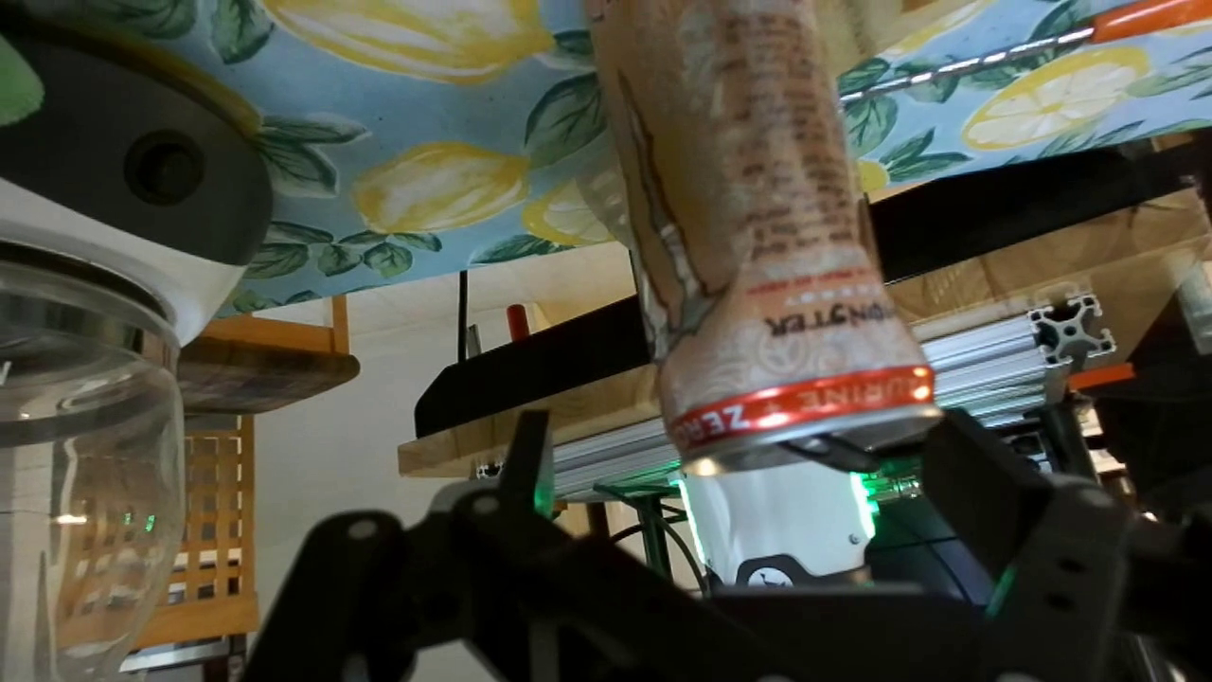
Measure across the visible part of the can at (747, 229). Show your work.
Real span ~ 4.8 cm
Opposite edges: (635, 251), (862, 208)
Apparent span = sqrt((862 - 635)**2 + (251 - 208)**2) = 231 px
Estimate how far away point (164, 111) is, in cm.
21.2
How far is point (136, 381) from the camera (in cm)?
24.7
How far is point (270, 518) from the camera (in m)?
2.438
